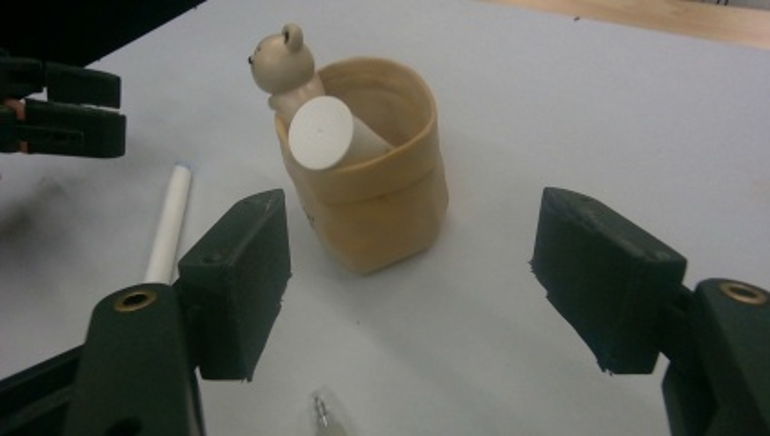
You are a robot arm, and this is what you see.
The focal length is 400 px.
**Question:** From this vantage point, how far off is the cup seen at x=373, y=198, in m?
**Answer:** It's 0.156 m away.

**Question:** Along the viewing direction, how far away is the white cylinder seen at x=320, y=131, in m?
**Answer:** That's 0.142 m.

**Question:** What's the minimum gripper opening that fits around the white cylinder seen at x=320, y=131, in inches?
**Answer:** It measures about 1.1 in.

